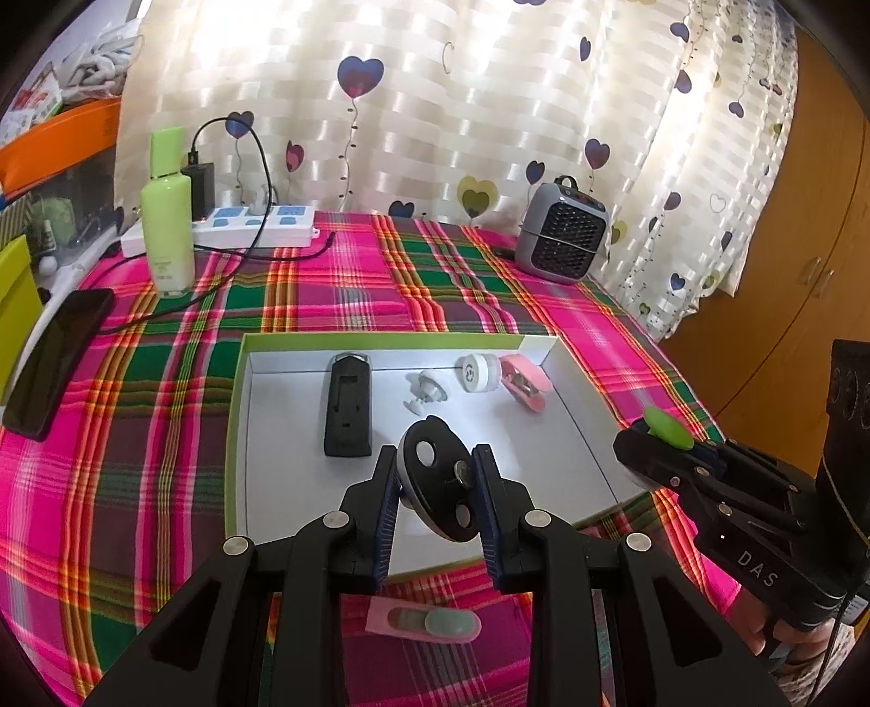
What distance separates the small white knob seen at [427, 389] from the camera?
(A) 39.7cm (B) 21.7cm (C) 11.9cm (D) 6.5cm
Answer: B
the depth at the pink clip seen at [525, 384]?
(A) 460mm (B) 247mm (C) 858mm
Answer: B
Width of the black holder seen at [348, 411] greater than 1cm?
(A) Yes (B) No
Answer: A
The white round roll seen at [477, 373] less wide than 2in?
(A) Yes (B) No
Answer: A
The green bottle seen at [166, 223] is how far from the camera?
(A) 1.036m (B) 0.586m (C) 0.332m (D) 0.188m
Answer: D
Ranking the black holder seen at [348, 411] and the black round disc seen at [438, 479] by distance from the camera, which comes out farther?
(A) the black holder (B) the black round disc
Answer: A
